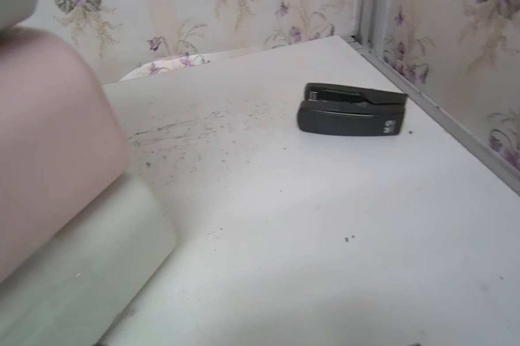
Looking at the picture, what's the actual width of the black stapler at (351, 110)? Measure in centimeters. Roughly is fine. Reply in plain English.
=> The real width of the black stapler at (351, 110) is roughly 5cm.
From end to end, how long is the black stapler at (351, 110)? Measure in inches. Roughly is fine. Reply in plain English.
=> The object referred to as the black stapler at (351, 110) is roughly 4in long.
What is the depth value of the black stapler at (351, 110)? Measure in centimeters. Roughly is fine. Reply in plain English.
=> Seen from the camera, the black stapler at (351, 110) lies at a depth of 29cm.
